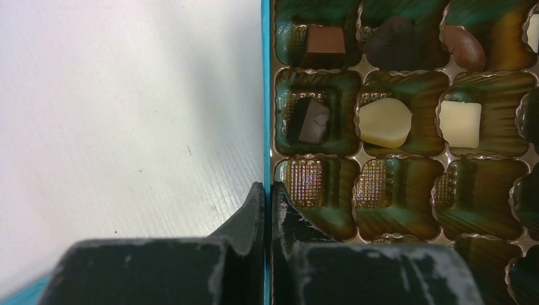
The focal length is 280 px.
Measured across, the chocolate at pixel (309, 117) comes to 2.5 centimetres.
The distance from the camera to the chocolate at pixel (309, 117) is 17.8 centimetres.
